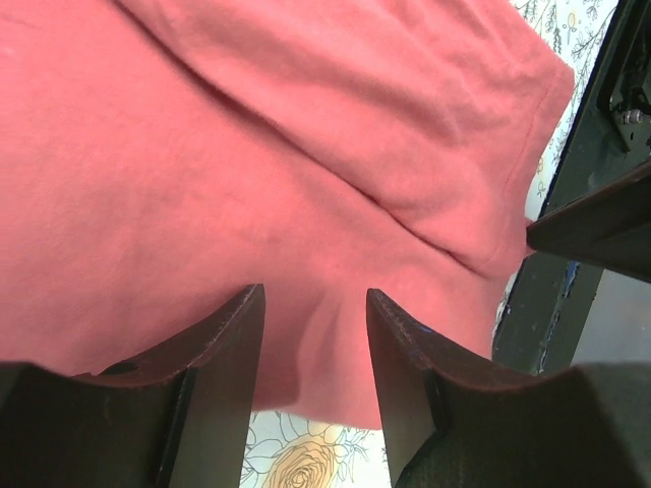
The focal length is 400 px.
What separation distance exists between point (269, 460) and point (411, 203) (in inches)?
5.01

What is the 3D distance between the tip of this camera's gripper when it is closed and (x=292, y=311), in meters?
0.015

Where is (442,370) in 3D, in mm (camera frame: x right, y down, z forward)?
(23, 22, 73)

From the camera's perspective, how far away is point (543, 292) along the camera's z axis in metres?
0.292

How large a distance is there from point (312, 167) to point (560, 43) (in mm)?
213

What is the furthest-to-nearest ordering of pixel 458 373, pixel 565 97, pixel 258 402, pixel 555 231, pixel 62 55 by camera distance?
pixel 565 97 > pixel 555 231 > pixel 258 402 > pixel 62 55 > pixel 458 373

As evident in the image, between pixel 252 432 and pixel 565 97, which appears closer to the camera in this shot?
pixel 252 432

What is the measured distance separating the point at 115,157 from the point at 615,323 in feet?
1.477

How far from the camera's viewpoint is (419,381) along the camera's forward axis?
2.82 inches

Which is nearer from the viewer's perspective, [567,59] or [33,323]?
[33,323]

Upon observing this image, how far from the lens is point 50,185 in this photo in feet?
0.353

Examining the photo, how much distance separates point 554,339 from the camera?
0.311 metres

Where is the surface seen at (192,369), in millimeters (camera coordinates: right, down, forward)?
(-23, 22, 73)

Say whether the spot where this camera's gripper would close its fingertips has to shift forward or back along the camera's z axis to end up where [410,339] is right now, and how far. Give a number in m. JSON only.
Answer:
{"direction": "back", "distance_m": 0.056}

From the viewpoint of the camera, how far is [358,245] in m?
0.173

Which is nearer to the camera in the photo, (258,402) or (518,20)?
(258,402)

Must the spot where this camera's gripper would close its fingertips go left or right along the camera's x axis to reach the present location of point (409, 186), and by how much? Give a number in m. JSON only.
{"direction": "right", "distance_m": 0.041}

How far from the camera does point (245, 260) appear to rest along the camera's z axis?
143 millimetres

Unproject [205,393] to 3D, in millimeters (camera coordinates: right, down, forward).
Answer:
(-21, 28, 76)

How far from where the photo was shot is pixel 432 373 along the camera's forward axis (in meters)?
0.071

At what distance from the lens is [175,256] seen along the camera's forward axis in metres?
0.130

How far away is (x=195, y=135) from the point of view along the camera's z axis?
0.130 meters

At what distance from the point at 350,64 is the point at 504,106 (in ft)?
0.356

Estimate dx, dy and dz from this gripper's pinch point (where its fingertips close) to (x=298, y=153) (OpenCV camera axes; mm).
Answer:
(-6, -54, 1)

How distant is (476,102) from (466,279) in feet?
0.295

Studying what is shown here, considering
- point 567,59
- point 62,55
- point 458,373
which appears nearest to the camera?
point 458,373
